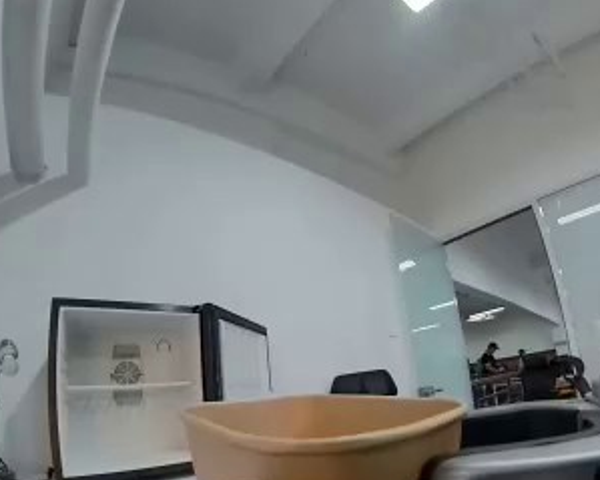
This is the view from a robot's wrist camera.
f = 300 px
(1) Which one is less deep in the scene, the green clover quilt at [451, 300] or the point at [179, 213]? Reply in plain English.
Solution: No green clover quilt in view, so I can't say.
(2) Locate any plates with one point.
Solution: The camera can't see the plates from here.
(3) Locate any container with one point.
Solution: [326, 456]
